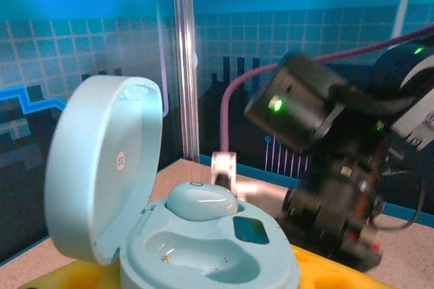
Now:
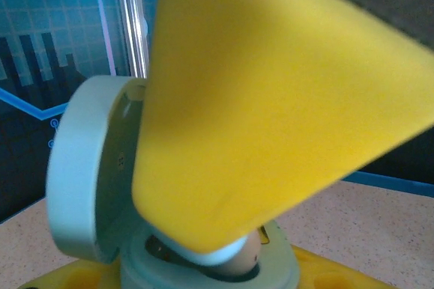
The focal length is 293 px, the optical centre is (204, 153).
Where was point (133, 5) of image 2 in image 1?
[187, 42]
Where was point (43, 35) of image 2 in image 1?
[115, 70]
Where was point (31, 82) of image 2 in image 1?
hidden
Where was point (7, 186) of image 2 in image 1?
hidden
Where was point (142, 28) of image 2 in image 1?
[193, 61]
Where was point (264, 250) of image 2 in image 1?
moved
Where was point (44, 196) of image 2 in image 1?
hidden
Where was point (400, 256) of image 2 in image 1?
[412, 282]
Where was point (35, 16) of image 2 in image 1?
[112, 55]
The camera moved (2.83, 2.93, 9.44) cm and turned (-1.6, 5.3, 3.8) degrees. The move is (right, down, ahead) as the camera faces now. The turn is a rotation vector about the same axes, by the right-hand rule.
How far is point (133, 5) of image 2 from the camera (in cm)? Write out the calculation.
Same point in image 1: (187, 42)
Lens distortion: small
Corrected for the turn = (187, 42) rotated by (1.6, -5.3, -3.8) degrees = (151, 34)
Shift in y = 34 - 5 = 29 px
Pixels from centre = 34 - 153 = -119 px
Depth = (focal length · move down - pixels from centre · move ahead) / shift = (293 · 2.93 - (-119) · 9.44) / 29 = (858.49 - (-1123.36)) / 29 = 1981.85 / 29 = 68.3 cm
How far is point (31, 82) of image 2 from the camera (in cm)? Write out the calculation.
Same point in image 1: hidden, so can't triangulate
Depth by eye ≈ 54.1 cm
